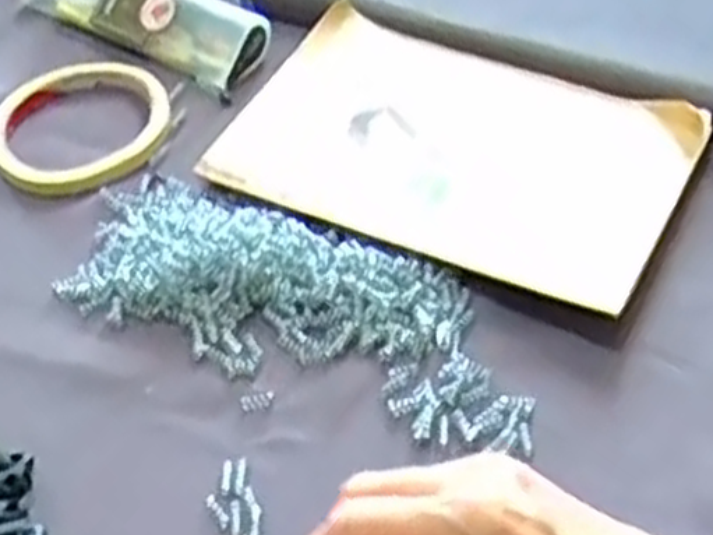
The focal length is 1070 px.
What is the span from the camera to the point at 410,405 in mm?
427

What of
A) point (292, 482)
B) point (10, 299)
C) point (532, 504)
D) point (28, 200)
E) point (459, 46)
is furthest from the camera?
point (459, 46)

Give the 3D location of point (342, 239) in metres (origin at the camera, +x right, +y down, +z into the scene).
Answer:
(-0.006, -0.012, 0.479)

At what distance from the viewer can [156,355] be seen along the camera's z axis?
0.445m

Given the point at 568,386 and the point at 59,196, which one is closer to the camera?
the point at 568,386

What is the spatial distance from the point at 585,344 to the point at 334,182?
0.470 feet

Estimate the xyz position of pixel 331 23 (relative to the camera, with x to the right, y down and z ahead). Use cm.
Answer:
(-1.3, -13.0, 57.2)

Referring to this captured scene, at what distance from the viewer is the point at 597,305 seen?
44.6 cm

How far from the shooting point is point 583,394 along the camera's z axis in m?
0.434

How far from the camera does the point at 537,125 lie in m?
0.535

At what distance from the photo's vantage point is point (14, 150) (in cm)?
53.8

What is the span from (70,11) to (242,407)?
307 millimetres

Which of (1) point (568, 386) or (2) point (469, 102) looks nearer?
(1) point (568, 386)

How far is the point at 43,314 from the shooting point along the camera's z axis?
0.461 m

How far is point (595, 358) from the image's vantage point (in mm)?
448

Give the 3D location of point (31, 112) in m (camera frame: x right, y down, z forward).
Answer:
(-0.172, -0.082, 0.559)

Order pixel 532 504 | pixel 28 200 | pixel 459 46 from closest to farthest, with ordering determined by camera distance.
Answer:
pixel 532 504
pixel 28 200
pixel 459 46

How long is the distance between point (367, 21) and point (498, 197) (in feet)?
0.455

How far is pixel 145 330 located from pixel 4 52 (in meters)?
0.238

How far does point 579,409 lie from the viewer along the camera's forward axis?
42.8 cm

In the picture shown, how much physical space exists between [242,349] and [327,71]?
6.96 inches

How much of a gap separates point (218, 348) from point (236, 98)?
0.170 metres

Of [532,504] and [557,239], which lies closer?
[532,504]
